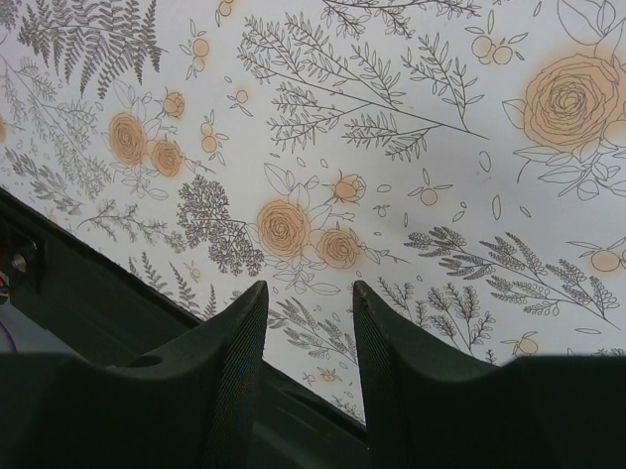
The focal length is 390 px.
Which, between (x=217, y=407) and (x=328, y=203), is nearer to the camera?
(x=217, y=407)

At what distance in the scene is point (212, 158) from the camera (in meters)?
0.270

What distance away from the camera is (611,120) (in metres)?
0.172

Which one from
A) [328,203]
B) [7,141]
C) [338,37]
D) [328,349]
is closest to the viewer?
[338,37]

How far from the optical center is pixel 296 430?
30.6 centimetres

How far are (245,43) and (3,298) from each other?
43.5cm

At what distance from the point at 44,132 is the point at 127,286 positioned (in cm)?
15.4

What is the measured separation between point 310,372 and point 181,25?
0.254 meters

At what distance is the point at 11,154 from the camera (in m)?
0.370

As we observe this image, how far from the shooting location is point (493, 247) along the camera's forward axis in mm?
207

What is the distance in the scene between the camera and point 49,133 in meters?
0.338

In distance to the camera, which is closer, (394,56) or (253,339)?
(253,339)

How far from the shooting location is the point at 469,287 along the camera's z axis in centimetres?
21.8

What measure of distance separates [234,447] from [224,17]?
23.9 cm

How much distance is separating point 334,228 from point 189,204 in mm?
116

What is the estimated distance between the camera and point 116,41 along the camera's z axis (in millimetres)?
280

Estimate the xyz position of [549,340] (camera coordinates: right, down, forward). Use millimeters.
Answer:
(127, 57, 207)

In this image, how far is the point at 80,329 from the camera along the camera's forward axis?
15.77 inches

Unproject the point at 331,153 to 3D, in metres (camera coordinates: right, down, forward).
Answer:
(0.011, -0.048, 0.232)

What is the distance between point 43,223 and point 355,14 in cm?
35.4

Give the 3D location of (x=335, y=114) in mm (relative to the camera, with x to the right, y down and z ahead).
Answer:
(13, -69, 225)

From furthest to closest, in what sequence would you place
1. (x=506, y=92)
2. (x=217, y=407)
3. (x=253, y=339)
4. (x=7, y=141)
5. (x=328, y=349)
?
(x=7, y=141), (x=328, y=349), (x=506, y=92), (x=253, y=339), (x=217, y=407)
